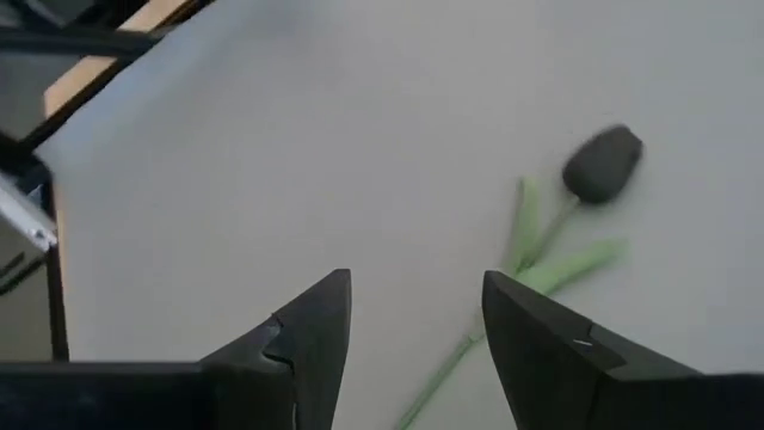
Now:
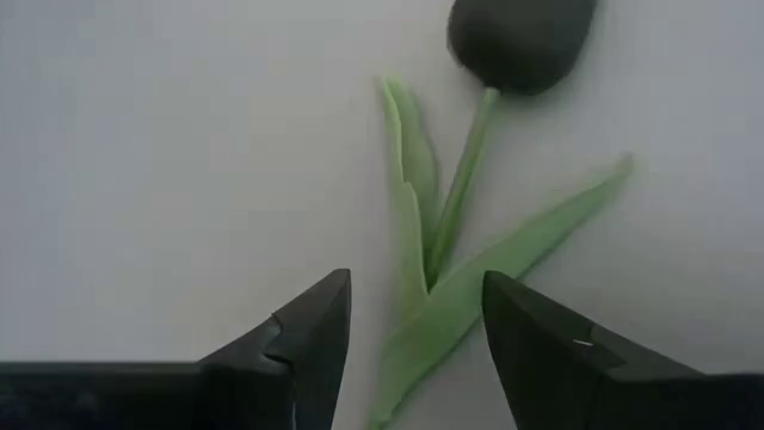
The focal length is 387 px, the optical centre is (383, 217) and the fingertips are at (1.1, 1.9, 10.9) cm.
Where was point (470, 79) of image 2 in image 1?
[566, 190]
